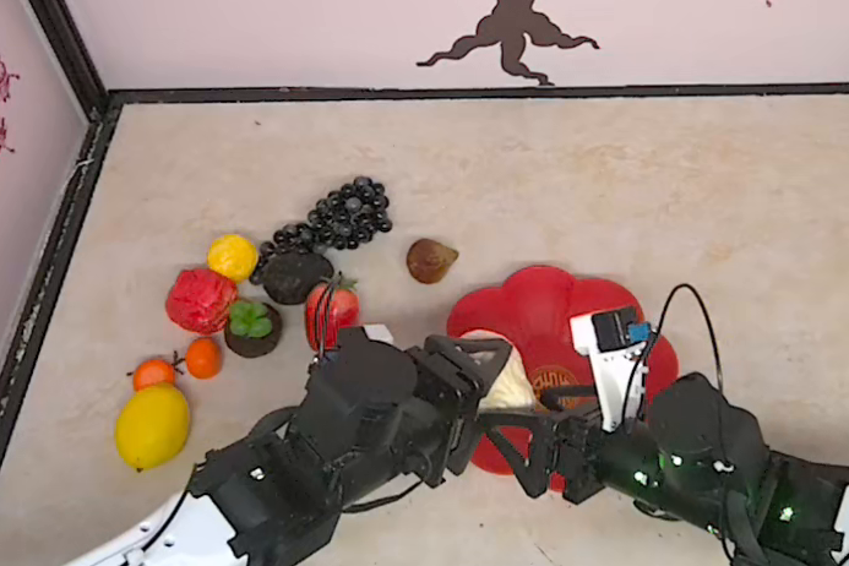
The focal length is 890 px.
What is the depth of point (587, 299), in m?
0.995
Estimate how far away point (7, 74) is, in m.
1.068
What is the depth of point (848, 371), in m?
0.969
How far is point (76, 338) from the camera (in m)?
0.997
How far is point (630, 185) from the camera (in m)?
1.138
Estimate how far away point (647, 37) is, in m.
1.228
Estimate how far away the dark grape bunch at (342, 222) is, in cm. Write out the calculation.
Real size ≈ 12.8 cm
Edge pixels: (296, 250), (388, 194)
Size in pixels = √((388 - 296)² + (250 - 194)²) = 108 px
Distance = focal length × real size / size in pixels = 890 × 12.8 / 108 = 105.5 cm
